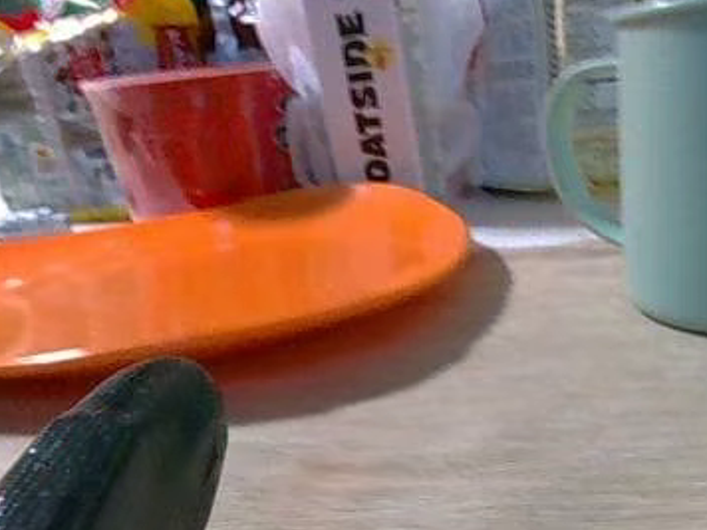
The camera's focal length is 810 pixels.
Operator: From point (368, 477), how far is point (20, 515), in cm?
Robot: 9.1 cm.
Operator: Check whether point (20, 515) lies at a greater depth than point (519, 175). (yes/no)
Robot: No.
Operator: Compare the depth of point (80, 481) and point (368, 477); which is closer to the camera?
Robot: Point (80, 481).
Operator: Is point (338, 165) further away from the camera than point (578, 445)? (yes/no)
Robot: Yes.
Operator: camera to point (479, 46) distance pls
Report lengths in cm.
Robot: 41.3 cm.
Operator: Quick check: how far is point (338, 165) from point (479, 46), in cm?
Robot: 9.4 cm.
